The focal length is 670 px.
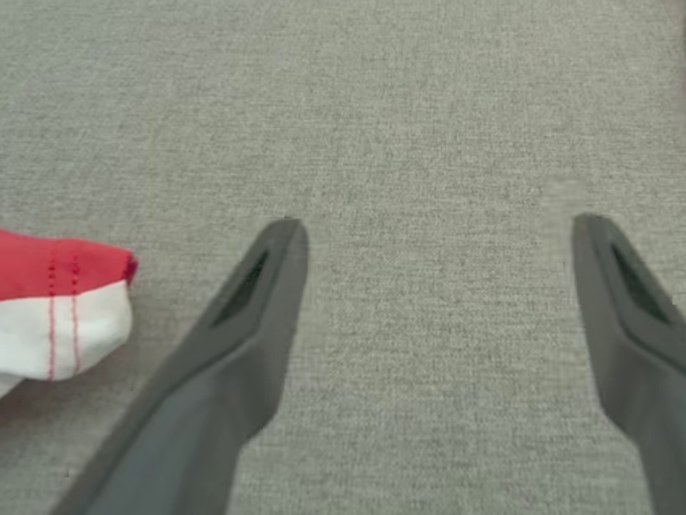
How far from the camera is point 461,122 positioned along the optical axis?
9.23 inches

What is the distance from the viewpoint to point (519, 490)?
0.156 metres

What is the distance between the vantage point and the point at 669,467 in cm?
7.3

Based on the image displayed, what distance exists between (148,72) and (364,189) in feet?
0.371

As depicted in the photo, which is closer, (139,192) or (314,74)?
(139,192)

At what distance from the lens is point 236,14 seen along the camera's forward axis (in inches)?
11.88

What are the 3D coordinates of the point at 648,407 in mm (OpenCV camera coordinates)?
(36, 18, 78)

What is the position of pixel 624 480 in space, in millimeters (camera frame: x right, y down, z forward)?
(65, 52, 153)

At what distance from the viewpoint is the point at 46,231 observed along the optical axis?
0.715 ft

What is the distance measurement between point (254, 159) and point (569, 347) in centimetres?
12.0

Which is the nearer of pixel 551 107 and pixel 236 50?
pixel 551 107

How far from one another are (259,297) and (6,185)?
177mm

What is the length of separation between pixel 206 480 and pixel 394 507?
93 millimetres

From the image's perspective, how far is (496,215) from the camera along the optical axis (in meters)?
0.205

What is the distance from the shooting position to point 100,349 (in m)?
0.163

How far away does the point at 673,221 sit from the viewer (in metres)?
0.197

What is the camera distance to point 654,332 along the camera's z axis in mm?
81

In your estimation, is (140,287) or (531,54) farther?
(531,54)

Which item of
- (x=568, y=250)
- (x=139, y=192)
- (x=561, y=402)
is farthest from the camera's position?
(x=139, y=192)

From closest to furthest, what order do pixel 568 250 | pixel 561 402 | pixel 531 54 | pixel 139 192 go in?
pixel 561 402 < pixel 568 250 < pixel 139 192 < pixel 531 54

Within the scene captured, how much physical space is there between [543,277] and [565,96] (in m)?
0.087

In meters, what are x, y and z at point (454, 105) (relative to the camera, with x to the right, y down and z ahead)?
(0.042, -0.056, 0.241)

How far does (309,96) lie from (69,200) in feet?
0.296
